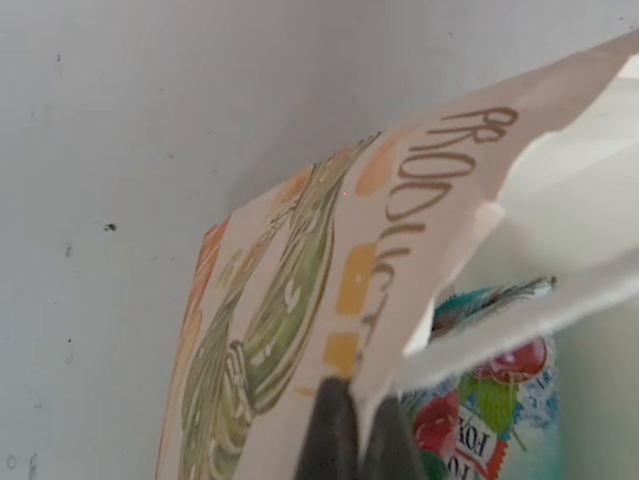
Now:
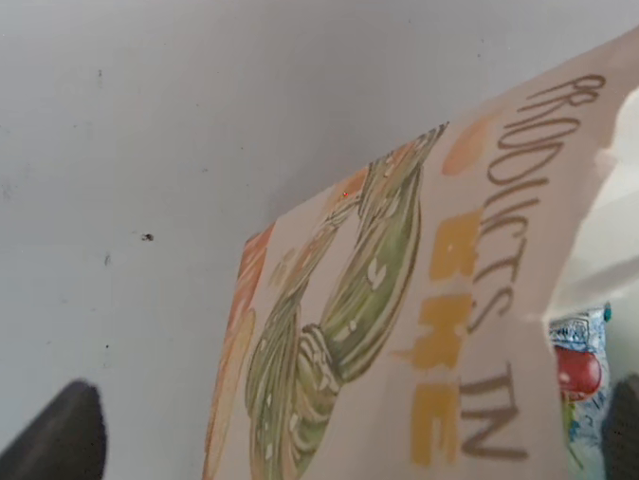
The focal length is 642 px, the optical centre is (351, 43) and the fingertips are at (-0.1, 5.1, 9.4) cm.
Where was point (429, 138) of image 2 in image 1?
[362, 146]
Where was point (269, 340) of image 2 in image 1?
[206, 349]
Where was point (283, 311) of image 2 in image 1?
[221, 319]
